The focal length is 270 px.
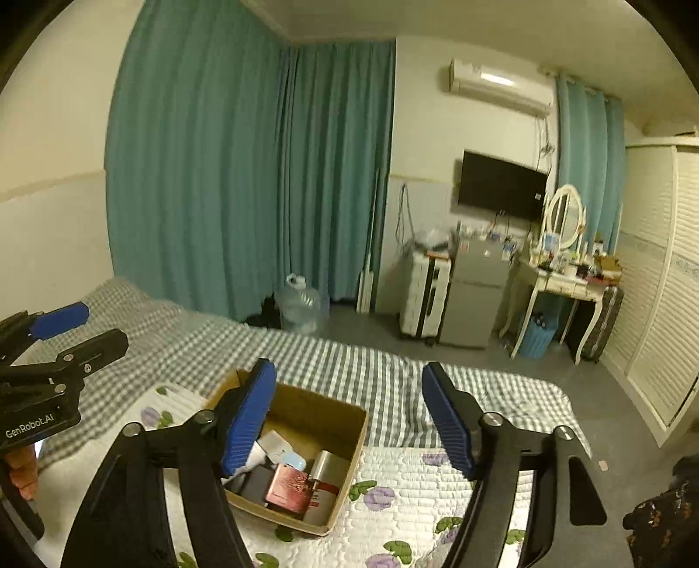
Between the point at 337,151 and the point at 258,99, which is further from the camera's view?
the point at 337,151

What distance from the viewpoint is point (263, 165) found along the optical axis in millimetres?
1866

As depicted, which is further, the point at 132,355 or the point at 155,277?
the point at 155,277

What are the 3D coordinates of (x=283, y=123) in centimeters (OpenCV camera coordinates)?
(-56.5, -145.7, 193.0)

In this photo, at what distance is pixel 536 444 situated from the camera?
0.062 m

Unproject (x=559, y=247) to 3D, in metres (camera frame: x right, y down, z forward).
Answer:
(1.696, -0.367, 1.665)

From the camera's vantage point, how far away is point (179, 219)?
1.179 metres

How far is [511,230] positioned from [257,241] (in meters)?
2.051

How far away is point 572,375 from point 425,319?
4.433 ft

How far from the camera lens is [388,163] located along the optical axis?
76.91 inches

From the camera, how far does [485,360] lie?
1.766m

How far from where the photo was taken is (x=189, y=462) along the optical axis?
54 mm

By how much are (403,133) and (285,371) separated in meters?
2.021

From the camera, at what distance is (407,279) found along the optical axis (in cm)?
190.5

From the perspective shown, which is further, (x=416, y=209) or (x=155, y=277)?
(x=416, y=209)

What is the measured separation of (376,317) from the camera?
7.643 feet

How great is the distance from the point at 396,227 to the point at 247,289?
1.274 metres
